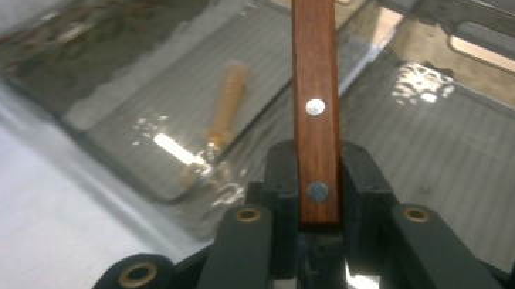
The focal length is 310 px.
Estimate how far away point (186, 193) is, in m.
0.15
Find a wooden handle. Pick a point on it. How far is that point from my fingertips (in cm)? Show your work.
Where the fingertips would meet: at (311, 162), depth ≈ 11.2 cm
Wooden handle: at (314, 94), depth ≈ 9.3 cm
Ahead = object depth - fingertip depth = 9.3 - 11.2 = -1.9 cm
Right of the fingertips ≈ -0.1 cm
Down from the fingertips ≈ -2.2 cm
Straight-line distance = √(ahead² + right² + down²) = √((-1.9)² + (-0.1)² + (-2.2)²) = 2.9 cm
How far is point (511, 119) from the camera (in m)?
0.27
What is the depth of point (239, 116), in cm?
27.0
